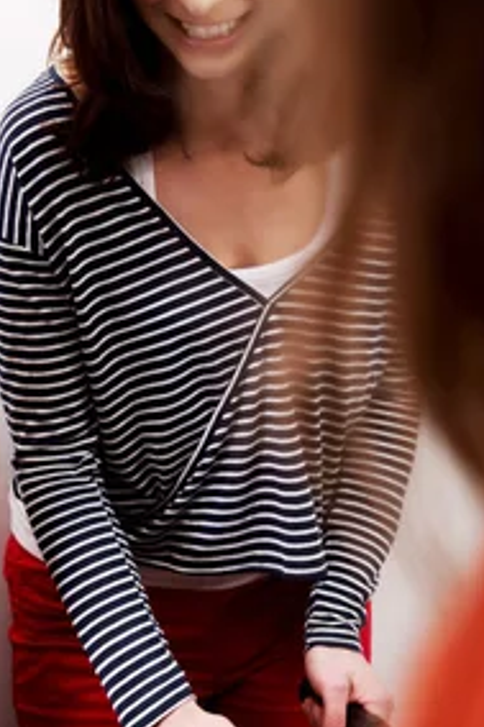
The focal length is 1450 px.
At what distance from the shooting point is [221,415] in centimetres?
164

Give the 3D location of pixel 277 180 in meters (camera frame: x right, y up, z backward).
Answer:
(0.04, 0.21, -1.64)

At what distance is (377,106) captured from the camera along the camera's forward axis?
1.40 feet

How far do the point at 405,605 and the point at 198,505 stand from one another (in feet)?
1.90

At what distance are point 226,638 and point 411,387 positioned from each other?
1.30 metres

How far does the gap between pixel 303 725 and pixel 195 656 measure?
164 millimetres

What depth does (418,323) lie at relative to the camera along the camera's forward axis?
459mm

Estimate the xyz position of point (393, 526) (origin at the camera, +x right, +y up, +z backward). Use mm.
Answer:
(179, -193, -1725)

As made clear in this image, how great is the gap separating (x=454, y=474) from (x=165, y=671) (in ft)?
3.40

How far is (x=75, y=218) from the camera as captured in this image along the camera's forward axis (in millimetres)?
1556

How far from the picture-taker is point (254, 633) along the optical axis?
1765 millimetres

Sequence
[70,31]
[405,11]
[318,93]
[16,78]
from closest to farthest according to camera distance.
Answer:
[405,11]
[318,93]
[70,31]
[16,78]

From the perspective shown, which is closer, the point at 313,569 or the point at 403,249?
the point at 403,249

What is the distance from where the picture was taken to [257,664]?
1.78m

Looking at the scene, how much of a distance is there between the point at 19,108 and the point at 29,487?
42cm

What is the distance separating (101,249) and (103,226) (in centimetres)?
2

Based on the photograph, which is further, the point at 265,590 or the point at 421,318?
the point at 265,590

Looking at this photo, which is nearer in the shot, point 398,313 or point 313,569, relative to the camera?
point 398,313

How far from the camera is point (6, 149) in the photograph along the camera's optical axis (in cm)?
157

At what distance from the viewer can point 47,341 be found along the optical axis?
1.60 metres

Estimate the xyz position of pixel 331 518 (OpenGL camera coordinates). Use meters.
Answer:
(0.11, -0.18, -1.73)

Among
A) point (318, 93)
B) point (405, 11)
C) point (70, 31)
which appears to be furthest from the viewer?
point (70, 31)

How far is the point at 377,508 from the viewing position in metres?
1.73
